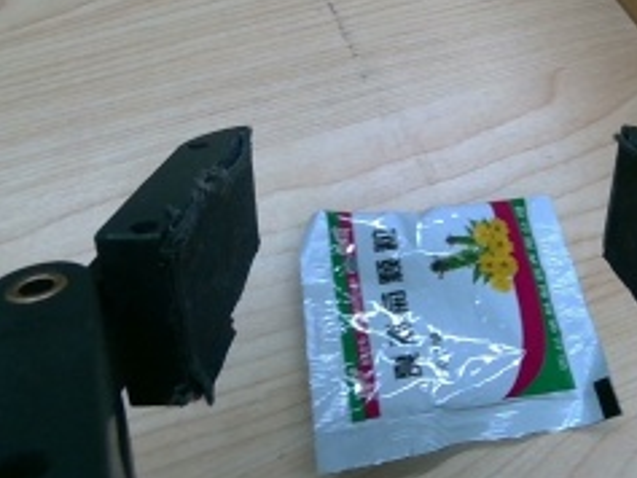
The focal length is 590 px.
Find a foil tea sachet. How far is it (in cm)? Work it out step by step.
Position in the image: (450, 326)
Opposite edges: (308, 346), (582, 295)
Span in the image = √((582 − 308)² + (346 − 295)²) = 279 px
Physical span ≈ 8.0 cm
Depth = focal length × physical span / span in the image = 590 × 8.0 / 279 = 16.9 cm
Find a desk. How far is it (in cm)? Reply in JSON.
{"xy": [95, 22], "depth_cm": 20.8}
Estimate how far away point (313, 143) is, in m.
0.192
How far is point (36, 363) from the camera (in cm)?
5.9
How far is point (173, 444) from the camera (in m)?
0.146
